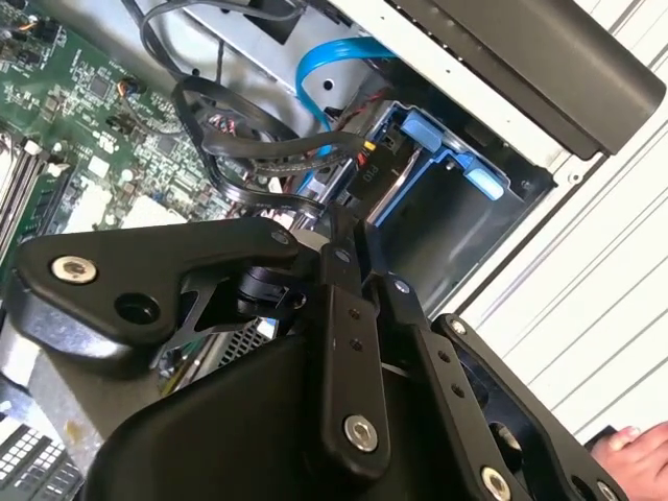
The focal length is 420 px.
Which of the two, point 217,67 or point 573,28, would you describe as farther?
point 217,67

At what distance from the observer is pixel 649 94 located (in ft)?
0.48

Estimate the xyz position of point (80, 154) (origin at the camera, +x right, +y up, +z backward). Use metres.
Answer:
(-0.192, 0.072, -0.313)

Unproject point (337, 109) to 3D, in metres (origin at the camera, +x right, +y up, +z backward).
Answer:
(0.003, 0.074, -0.218)

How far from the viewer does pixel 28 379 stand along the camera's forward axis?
7.3 cm

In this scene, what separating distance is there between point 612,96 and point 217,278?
0.481ft

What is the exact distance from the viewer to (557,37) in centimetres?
14.0

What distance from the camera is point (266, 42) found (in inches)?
8.19

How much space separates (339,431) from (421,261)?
6.88 inches

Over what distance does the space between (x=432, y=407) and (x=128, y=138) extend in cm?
30.6

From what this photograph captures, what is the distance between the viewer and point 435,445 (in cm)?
7.5

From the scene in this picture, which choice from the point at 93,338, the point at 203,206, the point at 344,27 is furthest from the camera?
the point at 203,206

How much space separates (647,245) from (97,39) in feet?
1.46

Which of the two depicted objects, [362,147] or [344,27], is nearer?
[362,147]

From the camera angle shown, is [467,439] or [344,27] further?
[344,27]

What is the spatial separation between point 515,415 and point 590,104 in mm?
112

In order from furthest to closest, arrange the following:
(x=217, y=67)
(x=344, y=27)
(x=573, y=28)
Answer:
(x=217, y=67) > (x=344, y=27) > (x=573, y=28)

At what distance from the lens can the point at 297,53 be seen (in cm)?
20.9

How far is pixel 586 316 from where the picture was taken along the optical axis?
1.133 ft

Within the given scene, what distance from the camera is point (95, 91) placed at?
0.975 ft

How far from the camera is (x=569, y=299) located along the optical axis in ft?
1.12

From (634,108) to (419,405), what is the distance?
0.14 m

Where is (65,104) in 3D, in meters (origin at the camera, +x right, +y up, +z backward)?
(-0.197, 0.106, -0.302)
